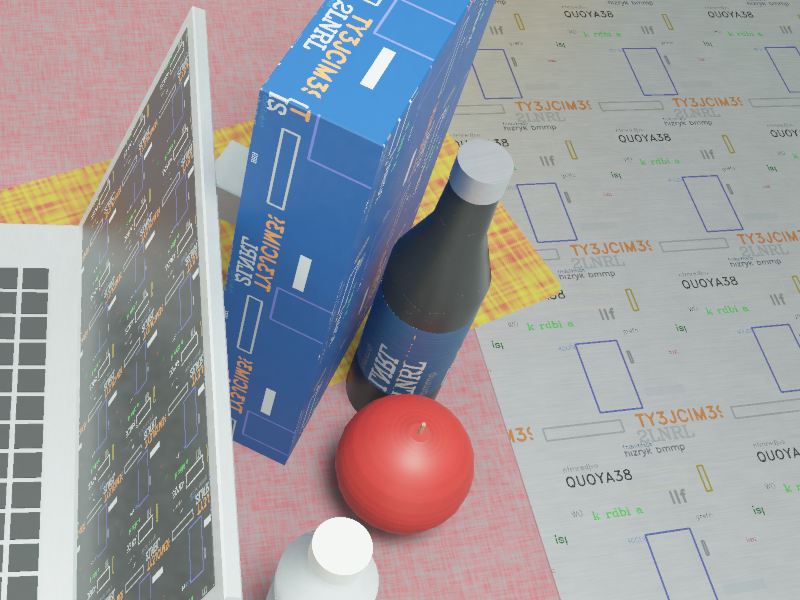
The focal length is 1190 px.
the box at pixel [333, 195] z-depth: 0.540 metres
the spot at [587, 587] or the bottle at pixel [328, 565] farther away: the spot at [587, 587]
depth reading for the spot at [146, 543]: 0.563 metres
range to the spot at [436, 174]: 0.913 metres
depth of the spot at [363, 295]: 0.733 metres
depth gap the spot at [755, 55] vs the spot at [268, 413]: 1.844 metres
distance between the box at pixel [333, 195] and the bottle at pixel [328, 565]: 0.177 metres
